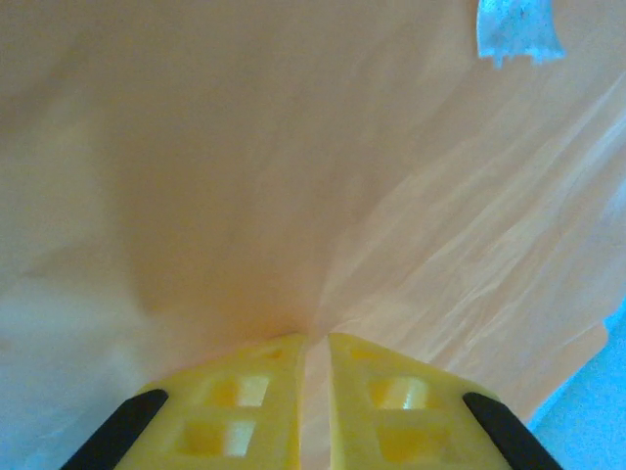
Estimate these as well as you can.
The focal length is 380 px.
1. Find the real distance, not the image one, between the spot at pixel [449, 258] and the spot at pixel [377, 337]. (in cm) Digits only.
3.3
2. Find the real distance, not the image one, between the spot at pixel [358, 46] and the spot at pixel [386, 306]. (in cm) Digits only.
7.1
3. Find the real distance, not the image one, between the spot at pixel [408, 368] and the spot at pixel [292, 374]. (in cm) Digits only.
2.2
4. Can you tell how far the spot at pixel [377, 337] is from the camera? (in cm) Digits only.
11.5
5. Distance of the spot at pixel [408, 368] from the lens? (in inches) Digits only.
2.8
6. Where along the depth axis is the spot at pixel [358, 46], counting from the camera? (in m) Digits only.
0.063
